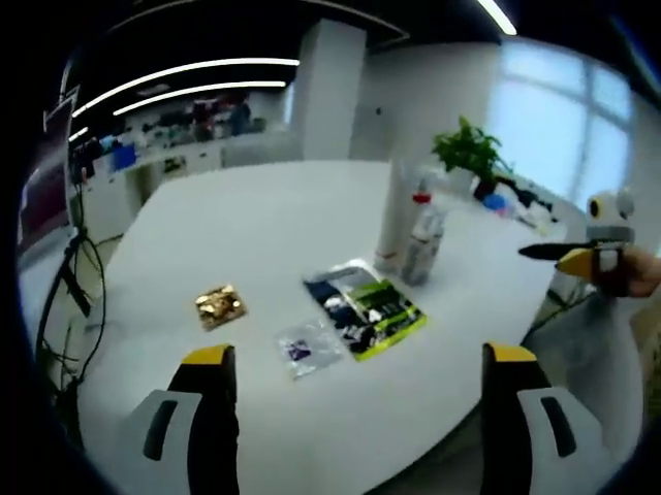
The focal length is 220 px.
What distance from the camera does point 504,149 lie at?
167.1 centimetres

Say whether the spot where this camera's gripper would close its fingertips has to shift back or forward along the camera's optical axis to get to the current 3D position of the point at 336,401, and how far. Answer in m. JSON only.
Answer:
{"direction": "forward", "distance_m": 0.055}

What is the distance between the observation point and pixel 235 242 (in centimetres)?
38.1

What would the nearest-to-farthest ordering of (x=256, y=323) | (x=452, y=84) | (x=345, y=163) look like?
(x=256, y=323) → (x=345, y=163) → (x=452, y=84)

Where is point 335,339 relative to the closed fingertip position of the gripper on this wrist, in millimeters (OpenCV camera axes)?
(-17, 50, 119)

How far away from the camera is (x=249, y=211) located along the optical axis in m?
0.50

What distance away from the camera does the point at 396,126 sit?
106.79 inches

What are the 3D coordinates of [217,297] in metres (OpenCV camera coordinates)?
(-0.189, 0.061, 0.263)

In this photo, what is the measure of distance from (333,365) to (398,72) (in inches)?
140.82

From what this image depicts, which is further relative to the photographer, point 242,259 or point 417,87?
point 417,87

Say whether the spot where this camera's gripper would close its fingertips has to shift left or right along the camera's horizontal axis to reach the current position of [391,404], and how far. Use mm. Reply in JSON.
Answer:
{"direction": "right", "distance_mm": 43}

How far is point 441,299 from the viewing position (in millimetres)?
323

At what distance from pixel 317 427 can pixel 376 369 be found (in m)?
0.09

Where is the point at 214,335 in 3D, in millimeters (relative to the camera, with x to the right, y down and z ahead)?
(-166, 99, 214)

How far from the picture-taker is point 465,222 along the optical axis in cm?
63.2

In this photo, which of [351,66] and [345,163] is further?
[351,66]

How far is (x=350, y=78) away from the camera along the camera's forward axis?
7.180 ft

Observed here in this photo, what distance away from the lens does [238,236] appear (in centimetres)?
39.9

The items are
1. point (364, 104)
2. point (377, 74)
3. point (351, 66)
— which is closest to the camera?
point (351, 66)

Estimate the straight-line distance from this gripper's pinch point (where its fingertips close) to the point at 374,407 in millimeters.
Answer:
117

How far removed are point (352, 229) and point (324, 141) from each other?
8.433ft

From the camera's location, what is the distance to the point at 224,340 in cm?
21.2

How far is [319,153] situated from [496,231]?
2552 millimetres

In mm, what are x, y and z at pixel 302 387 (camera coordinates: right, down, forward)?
(-50, 134, 187)

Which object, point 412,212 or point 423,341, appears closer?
point 423,341

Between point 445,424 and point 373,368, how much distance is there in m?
0.10

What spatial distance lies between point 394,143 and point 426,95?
892mm
